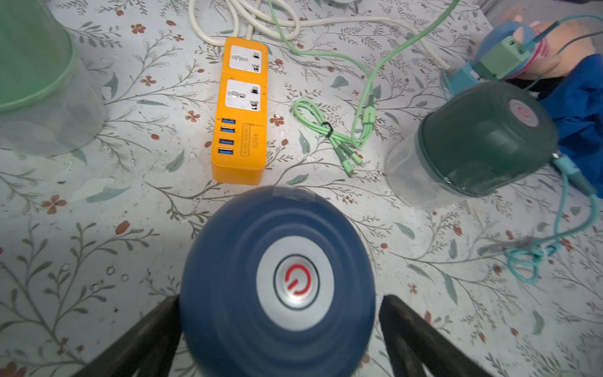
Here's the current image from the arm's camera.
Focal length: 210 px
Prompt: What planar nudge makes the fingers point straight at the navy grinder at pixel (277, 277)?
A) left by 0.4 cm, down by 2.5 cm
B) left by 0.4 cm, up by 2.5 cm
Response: B

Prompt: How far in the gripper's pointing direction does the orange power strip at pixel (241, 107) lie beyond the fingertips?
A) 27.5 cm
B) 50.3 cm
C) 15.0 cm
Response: C

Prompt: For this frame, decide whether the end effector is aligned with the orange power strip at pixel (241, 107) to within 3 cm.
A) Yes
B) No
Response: B

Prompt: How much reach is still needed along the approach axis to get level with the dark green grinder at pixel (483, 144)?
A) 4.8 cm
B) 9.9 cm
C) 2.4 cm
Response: B

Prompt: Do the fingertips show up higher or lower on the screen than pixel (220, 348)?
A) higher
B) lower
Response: A

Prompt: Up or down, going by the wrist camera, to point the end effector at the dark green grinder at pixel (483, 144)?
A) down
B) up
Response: B

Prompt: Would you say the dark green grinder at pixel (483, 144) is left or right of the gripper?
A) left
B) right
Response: B

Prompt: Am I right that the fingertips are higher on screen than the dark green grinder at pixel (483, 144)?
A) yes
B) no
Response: B

